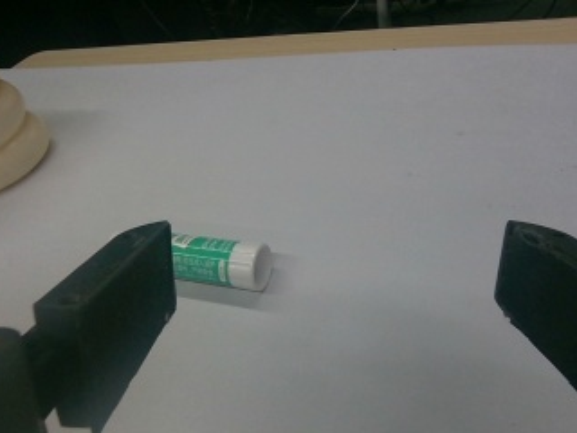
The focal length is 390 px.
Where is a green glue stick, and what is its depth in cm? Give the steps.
Position in the image: (220, 262)
Opposite edges: (217, 283), (223, 240)
Apparent span = √((223 - 217)² + (283 - 240)²) = 43 px
True span ≈ 2.3 cm
Distance from the camera = focal length × true span / apparent span = 390 × 2.3 / 43 = 20.9 cm
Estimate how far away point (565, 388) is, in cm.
15.6
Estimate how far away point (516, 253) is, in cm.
8.4
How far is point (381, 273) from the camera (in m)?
0.208
